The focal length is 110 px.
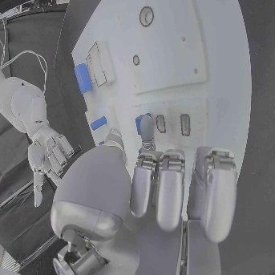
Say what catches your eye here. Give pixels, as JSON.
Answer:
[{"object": "small blue peg", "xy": [138, 124]}]

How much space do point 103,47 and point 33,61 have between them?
984 millimetres

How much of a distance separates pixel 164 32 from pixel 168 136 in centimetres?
11.0

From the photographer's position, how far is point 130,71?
157 mm

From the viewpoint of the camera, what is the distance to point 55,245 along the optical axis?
2.019ft

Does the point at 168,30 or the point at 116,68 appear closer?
the point at 168,30

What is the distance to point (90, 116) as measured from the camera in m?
0.308

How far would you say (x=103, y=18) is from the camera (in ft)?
0.503

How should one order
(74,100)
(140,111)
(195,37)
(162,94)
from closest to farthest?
(195,37) → (162,94) → (140,111) → (74,100)

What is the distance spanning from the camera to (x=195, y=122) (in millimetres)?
121

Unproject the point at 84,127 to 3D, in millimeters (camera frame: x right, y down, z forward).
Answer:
(-225, -37, 431)

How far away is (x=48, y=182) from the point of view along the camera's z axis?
77.1cm

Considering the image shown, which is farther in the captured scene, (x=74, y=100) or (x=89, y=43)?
(x=74, y=100)

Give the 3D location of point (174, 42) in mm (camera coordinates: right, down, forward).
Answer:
(43, -83, 102)

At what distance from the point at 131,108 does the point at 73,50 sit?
0.872 ft

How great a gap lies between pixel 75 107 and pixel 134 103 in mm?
371

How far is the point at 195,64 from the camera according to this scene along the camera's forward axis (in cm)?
9.8

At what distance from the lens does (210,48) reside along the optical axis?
86 millimetres
